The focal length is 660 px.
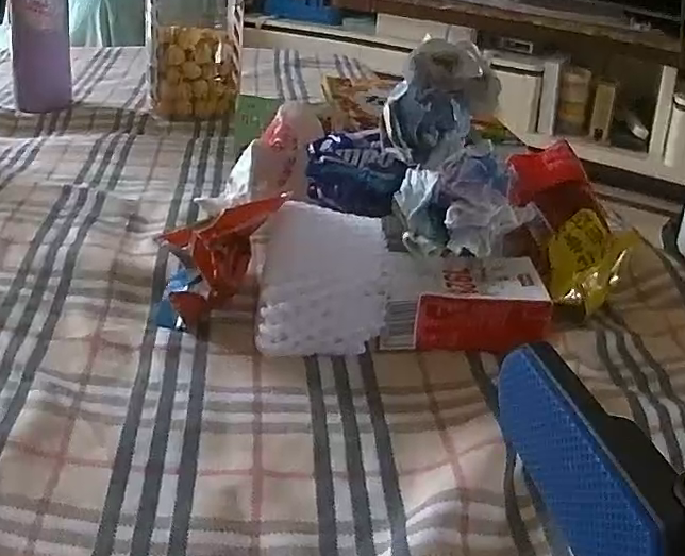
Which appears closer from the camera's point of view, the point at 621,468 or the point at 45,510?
the point at 621,468

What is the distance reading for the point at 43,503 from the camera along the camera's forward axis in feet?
0.785

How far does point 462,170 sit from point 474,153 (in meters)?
0.014

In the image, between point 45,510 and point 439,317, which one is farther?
point 439,317

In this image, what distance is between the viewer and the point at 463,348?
0.362 meters

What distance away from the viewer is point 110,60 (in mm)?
772

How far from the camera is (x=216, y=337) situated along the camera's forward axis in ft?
1.155

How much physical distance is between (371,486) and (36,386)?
167mm

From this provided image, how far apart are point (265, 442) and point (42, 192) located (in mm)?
276

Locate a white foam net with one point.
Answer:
[318,296]

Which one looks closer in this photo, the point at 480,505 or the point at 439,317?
the point at 480,505

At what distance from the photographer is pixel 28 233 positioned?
40.3 cm

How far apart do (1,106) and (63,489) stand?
1.625 ft

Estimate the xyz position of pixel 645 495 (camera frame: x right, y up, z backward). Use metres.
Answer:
(0.041, -0.030, -0.079)

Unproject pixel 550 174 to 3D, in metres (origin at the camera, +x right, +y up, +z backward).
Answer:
(0.135, 0.062, -0.406)

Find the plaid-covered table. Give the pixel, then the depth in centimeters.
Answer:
(116, 498), 25.1 centimeters

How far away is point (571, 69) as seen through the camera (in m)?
1.769

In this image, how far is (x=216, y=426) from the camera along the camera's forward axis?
29.7 centimetres

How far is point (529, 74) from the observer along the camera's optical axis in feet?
5.817

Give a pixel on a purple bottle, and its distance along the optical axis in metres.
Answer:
[38, 14], 0.516 metres
